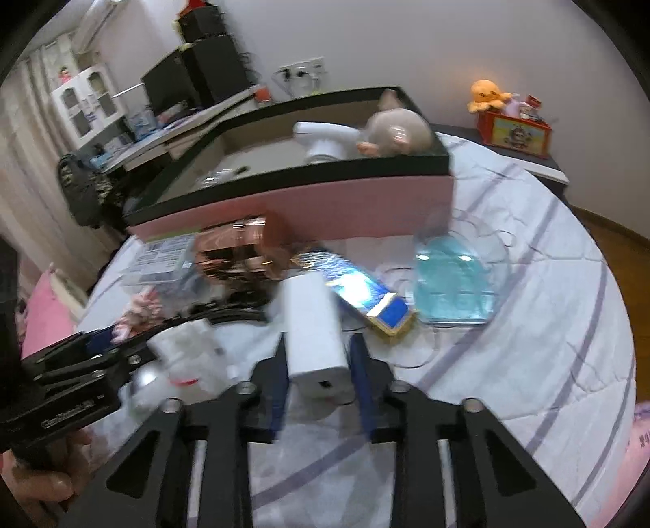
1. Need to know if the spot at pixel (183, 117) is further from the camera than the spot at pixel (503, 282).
yes
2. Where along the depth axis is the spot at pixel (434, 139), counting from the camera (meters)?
0.130 meters
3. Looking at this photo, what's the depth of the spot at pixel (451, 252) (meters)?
0.144 meters
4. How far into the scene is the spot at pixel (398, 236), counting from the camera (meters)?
0.163 meters
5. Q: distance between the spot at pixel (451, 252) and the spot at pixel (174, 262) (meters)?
0.189 meters
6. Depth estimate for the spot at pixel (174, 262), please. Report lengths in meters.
0.158 meters
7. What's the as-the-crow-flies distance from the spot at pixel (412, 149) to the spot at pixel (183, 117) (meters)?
1.552 meters
